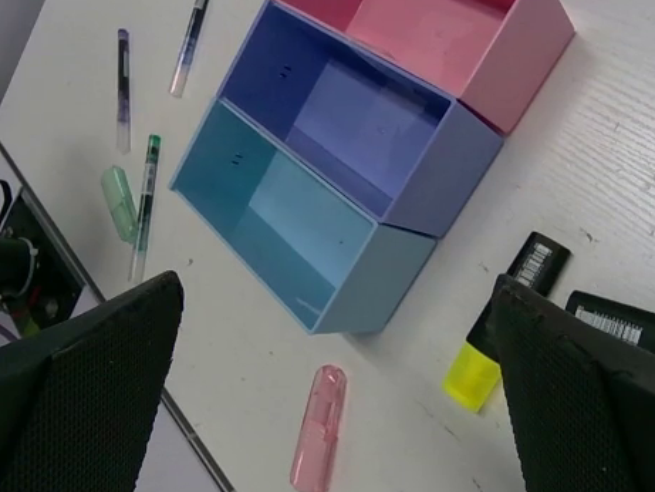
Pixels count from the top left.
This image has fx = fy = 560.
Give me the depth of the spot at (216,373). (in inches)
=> 17.9
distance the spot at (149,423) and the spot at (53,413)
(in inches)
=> 1.7
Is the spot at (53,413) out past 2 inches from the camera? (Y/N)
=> Y
